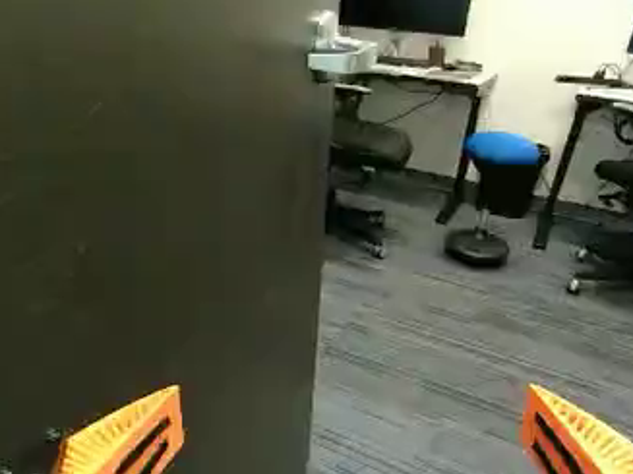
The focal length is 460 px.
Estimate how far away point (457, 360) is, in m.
1.65
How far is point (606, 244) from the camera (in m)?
2.41
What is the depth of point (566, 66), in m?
2.57
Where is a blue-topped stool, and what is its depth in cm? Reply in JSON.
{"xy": [508, 161], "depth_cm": 193.9}
